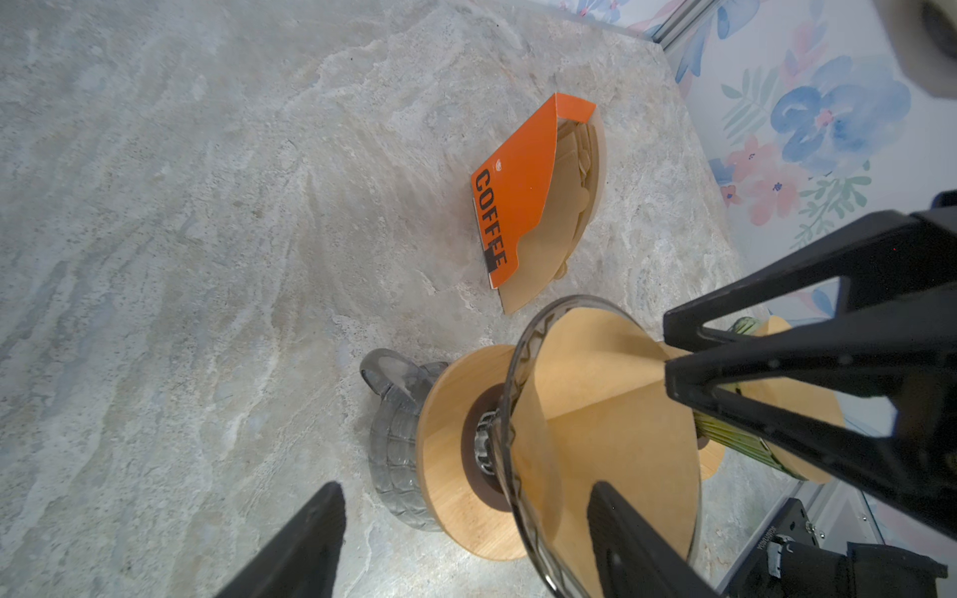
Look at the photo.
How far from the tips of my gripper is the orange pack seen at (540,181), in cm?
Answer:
22.6 cm.
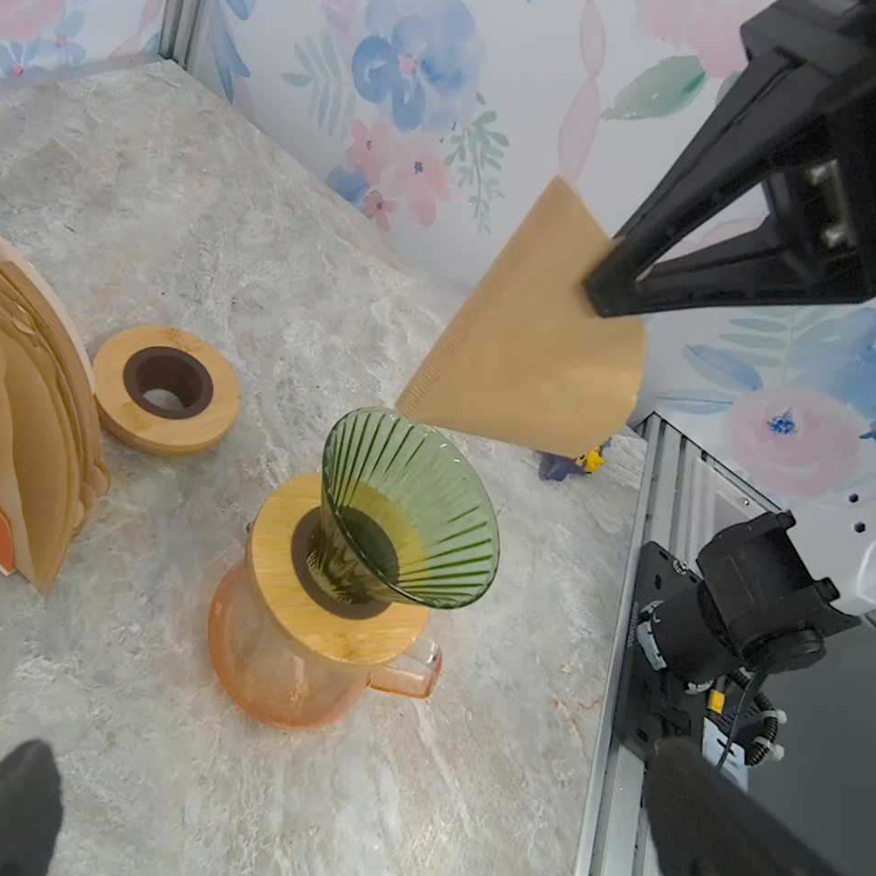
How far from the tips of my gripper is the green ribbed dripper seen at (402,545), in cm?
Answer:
22.9 cm.
